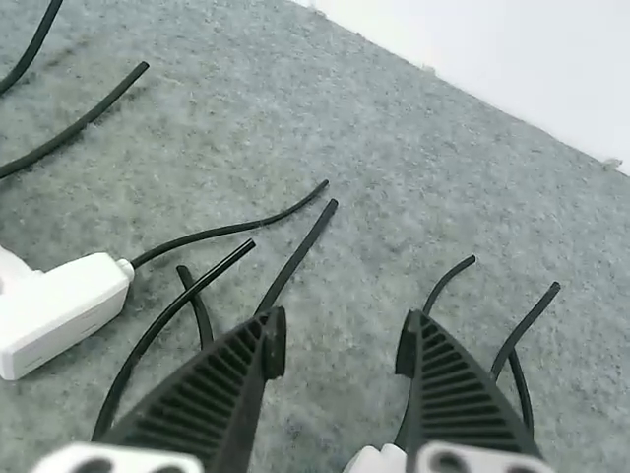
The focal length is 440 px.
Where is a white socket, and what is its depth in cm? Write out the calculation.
Pixel: (59, 305)
Endpoints: (37, 276), (78, 342)
Apparent span = √((78 − 37)² + (342 − 276)²) = 78 px
Physical span ≈ 3.1 cm
Depth = focal length × physical span ÷ apparent span = 440 × 3.1 ÷ 78 = 17.5 cm
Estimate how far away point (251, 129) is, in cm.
29.5
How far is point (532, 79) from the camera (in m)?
0.403
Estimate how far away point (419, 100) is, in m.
0.391
